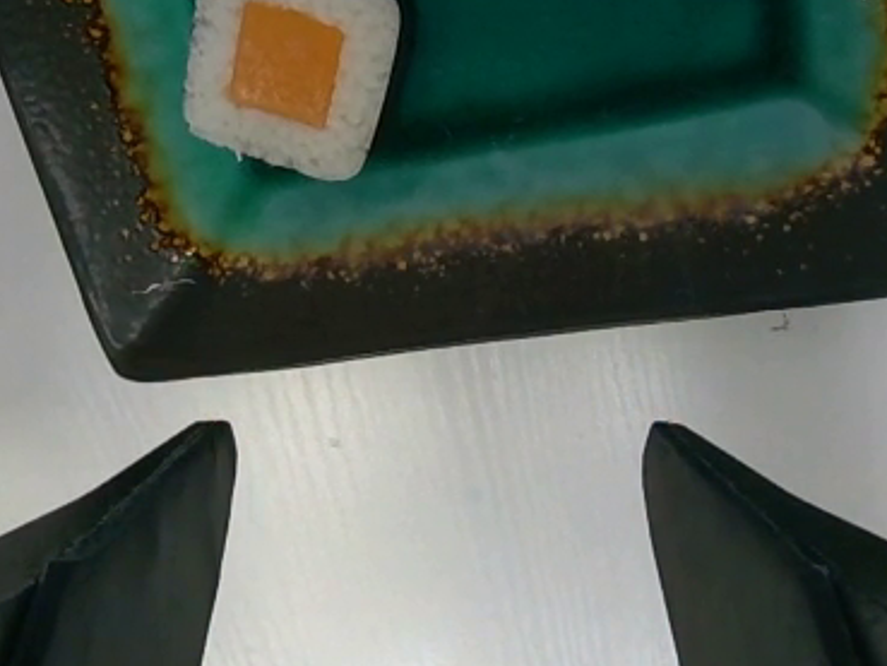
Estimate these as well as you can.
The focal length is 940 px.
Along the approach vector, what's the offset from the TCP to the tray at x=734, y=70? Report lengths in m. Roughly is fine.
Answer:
I'd say 0.08 m.
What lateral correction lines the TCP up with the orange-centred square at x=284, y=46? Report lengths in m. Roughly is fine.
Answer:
For the orange-centred square at x=284, y=46: 0.03 m to the left.
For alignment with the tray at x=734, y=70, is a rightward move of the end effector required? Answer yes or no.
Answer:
Yes.
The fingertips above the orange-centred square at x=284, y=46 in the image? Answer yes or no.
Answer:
No.
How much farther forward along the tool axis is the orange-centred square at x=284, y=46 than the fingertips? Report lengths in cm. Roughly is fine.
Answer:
Something like 8 cm.
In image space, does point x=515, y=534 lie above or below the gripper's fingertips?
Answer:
Point x=515, y=534 appears below the gripper's fingertips in the 2D image.
